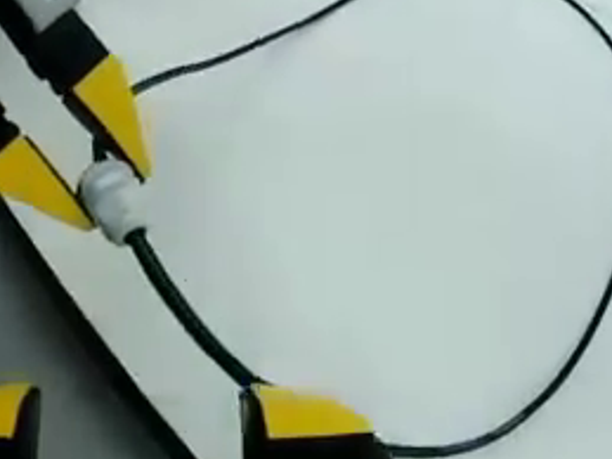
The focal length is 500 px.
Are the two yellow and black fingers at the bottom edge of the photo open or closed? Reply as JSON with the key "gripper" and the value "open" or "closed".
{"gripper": "open"}

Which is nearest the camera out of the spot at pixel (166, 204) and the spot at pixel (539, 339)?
the spot at pixel (539, 339)

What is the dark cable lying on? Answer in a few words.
A white surface

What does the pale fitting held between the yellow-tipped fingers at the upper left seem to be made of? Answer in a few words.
Plastic

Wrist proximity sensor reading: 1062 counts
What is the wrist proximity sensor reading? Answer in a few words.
1062 counts

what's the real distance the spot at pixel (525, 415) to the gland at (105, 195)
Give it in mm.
255 millimetres

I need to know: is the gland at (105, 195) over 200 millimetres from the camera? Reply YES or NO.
NO

